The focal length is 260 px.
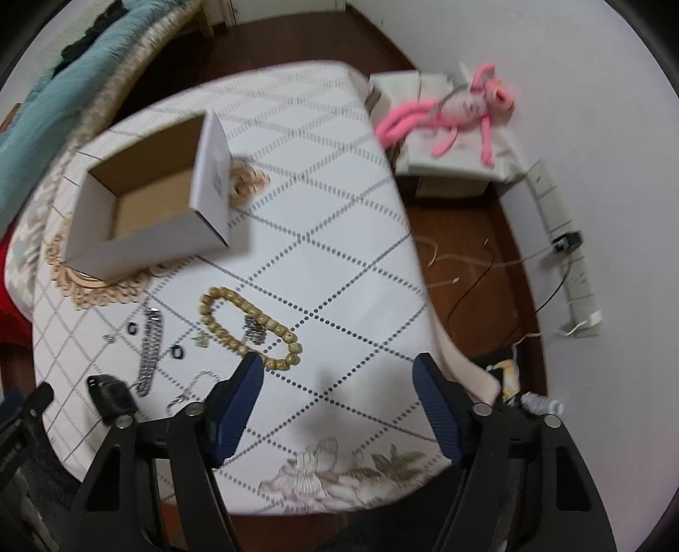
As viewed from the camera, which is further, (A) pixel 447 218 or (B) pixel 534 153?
(A) pixel 447 218

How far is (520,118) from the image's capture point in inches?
17.09

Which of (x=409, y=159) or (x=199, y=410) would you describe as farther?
(x=409, y=159)

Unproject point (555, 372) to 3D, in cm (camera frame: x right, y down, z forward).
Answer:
(59.1, 22.7, 50.0)

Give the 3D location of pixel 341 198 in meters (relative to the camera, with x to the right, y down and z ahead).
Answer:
(0.003, -0.084, 0.233)

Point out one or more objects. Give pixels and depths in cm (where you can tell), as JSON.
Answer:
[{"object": "black wristband", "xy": [113, 395]}, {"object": "power strip", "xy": [571, 257]}, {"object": "pink plush toy", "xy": [458, 106], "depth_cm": 50.7}, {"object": "wooden bead bracelet", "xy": [251, 327]}, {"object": "silver chain bracelet", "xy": [151, 353]}, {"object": "white diamond-patterned tablecloth", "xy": [340, 255], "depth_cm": 22.1}]

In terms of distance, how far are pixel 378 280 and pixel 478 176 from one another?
53.4 centimetres

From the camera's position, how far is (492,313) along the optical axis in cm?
65.2

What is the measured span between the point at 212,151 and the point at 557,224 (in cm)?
68.2

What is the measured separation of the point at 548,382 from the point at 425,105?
84.1cm

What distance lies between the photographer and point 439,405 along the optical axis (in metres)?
0.081

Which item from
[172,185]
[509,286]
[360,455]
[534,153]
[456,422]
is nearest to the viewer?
[456,422]

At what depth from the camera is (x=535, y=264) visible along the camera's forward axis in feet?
1.818

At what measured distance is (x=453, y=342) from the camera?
634mm

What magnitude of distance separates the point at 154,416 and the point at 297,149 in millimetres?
306

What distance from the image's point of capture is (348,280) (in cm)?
21.6

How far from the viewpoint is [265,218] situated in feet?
0.746

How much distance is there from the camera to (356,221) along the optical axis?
8.98 inches
